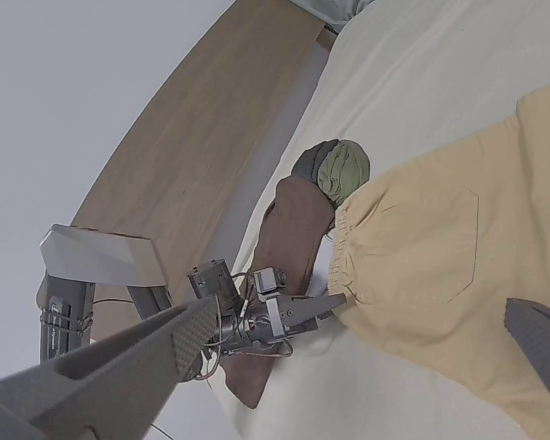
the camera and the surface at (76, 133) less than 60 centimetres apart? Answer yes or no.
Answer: no
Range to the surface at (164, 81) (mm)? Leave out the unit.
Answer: 1074
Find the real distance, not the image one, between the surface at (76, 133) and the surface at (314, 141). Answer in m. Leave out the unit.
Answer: 0.773
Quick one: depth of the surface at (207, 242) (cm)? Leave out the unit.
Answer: 101.8
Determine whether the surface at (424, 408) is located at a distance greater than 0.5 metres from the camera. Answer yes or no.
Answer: no
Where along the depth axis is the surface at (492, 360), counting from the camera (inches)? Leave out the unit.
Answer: 7.3
